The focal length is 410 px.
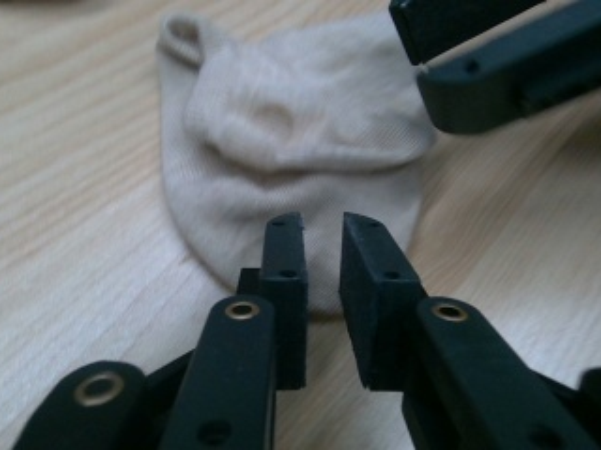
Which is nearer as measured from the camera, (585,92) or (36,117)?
(585,92)

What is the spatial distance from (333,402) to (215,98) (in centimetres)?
8.6

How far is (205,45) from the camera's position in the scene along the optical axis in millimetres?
126

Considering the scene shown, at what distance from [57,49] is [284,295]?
0.143 metres

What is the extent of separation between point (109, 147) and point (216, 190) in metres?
0.052

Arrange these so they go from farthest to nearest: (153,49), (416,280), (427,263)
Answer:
1. (153,49)
2. (427,263)
3. (416,280)

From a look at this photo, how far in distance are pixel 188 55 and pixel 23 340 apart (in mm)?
98

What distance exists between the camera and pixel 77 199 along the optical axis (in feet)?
0.391

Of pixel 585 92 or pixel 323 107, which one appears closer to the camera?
pixel 585 92

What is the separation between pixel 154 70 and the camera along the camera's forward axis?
149 millimetres

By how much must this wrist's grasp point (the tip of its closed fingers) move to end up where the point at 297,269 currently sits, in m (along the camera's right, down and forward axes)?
(-0.005, 0.001, -0.040)

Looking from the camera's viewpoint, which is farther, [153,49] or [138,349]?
[153,49]

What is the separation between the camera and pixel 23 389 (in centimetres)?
9.3

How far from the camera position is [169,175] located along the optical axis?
11.3 centimetres

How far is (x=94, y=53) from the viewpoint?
150 millimetres

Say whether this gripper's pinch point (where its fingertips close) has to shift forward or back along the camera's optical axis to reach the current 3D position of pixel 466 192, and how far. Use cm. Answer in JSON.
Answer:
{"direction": "forward", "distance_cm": 2.5}

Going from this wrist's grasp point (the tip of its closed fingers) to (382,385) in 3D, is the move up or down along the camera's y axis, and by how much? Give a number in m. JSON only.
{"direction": "down", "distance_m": 0.023}

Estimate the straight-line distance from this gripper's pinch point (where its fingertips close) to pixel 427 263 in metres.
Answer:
0.034

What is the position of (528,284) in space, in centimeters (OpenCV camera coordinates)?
(6.8, 1.8, 12.4)

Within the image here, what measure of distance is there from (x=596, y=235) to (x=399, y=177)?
7.3cm

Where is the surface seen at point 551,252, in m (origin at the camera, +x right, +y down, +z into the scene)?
(0.079, 0.009, 0.131)

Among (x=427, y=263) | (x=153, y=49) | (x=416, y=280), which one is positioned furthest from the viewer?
(x=153, y=49)

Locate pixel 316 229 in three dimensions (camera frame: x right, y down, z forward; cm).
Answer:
(0.4, 0.1, 10.6)

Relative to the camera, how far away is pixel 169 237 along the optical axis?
0.378 feet

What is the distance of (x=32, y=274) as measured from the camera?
0.349 feet

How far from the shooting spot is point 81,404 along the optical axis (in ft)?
0.166

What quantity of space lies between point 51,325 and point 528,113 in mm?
124
